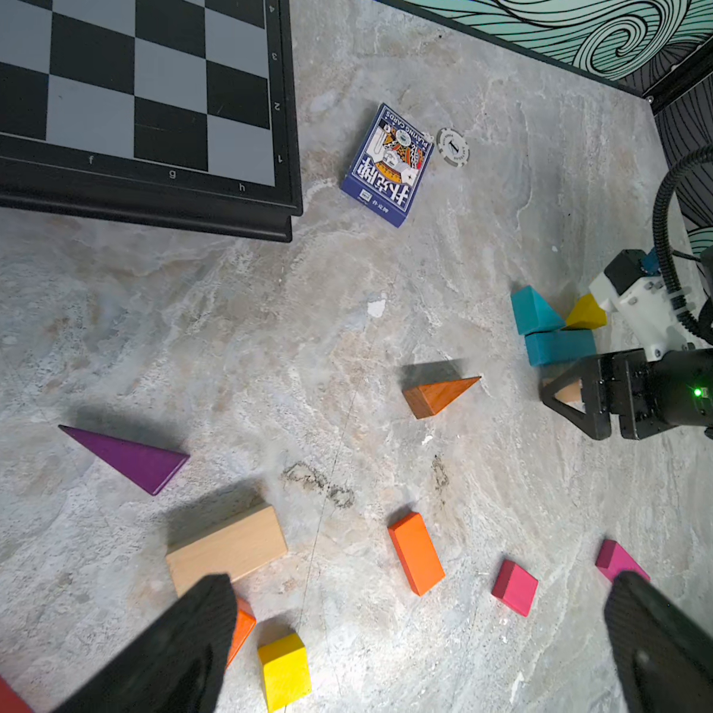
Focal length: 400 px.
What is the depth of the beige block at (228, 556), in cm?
22.2
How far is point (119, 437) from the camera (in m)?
0.24
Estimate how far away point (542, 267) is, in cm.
44.2
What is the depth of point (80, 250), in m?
0.25
